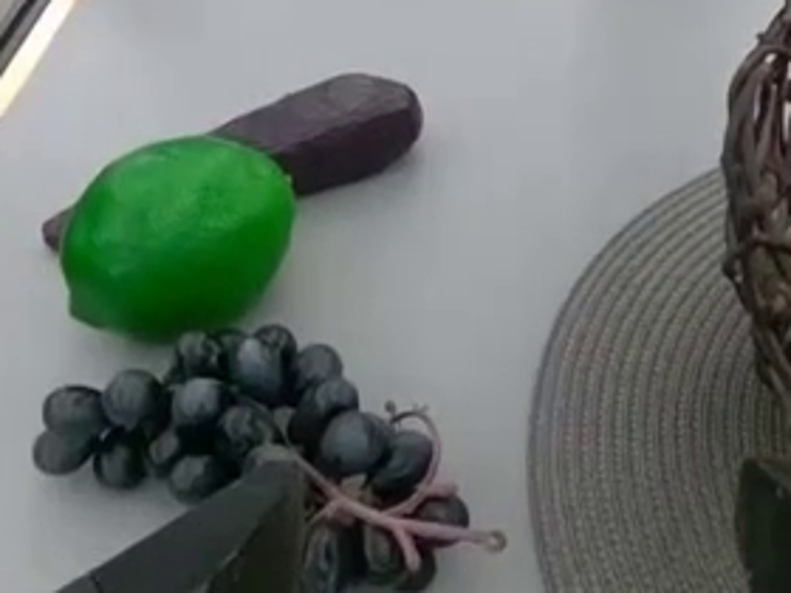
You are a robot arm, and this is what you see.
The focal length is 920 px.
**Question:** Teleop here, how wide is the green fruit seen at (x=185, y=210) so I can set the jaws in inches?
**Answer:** Close to 2.8 inches.

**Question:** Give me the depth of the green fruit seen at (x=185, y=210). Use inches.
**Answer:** I'd say 11.9 inches.

